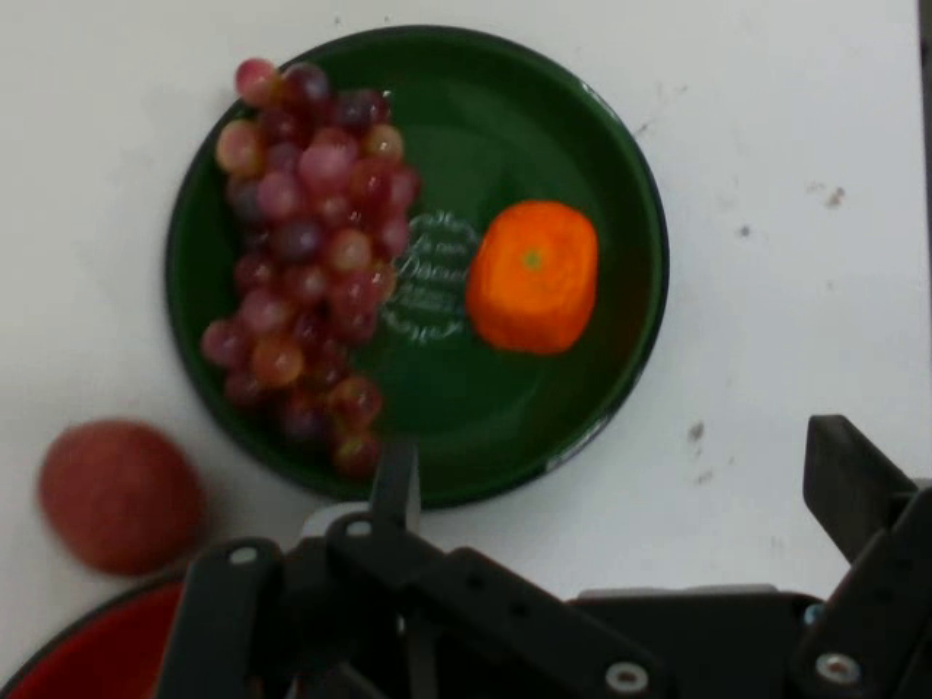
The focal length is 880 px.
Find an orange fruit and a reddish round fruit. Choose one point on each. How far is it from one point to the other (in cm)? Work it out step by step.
Orange fruit: pixel (533, 275), depth ≈ 35.7 cm
Reddish round fruit: pixel (117, 495), depth ≈ 33.6 cm
Offset in the image plane ≈ 18.1 cm
Depth offset = 35.7 − 33.6 = 2.1 cm
Total distance = √(offset in the image plane² + depth offset²) = √(18.1² + 2.1²) = 18.2 cm
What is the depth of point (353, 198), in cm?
36.3
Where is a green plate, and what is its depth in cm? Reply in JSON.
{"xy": [612, 160], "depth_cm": 40.4}
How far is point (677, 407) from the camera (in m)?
0.39
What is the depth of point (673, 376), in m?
0.40
